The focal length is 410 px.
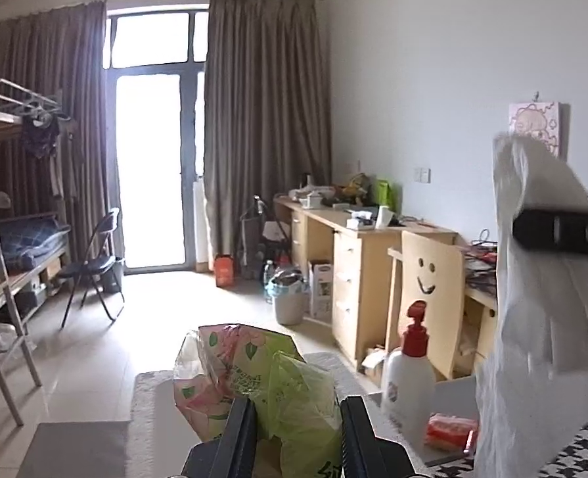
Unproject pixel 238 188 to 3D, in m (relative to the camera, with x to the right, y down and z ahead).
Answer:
(-0.512, -0.474, 3.713)

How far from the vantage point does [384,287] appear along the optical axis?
194.3 cm

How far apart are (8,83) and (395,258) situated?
2.489 metres

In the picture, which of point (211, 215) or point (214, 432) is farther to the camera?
point (211, 215)

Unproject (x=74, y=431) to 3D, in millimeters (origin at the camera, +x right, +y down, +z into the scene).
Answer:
(-295, 243, 434)

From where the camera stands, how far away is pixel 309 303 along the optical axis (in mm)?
2704

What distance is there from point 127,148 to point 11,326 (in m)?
2.133

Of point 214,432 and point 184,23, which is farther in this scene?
point 184,23

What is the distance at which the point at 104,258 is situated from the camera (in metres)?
2.923

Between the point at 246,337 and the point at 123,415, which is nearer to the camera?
the point at 246,337

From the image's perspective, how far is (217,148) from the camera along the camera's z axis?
3.623 metres

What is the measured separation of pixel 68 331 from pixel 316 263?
178.6 cm

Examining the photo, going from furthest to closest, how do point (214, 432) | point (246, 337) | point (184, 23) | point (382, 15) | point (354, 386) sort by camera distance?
1. point (184, 23)
2. point (382, 15)
3. point (354, 386)
4. point (246, 337)
5. point (214, 432)

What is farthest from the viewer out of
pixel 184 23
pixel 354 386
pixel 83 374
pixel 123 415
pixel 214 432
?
pixel 184 23

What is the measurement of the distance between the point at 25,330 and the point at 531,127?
3207 millimetres

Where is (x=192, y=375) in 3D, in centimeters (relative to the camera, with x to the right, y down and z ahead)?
(-3.6, 4.7, 13.4)

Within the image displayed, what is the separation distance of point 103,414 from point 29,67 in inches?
128.70

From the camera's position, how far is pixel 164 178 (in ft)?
12.158

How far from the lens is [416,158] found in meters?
2.393

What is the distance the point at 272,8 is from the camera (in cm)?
351.3

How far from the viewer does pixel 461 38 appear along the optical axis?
1.841 metres

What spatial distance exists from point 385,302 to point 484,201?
70.6 centimetres

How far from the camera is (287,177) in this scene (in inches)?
151.06
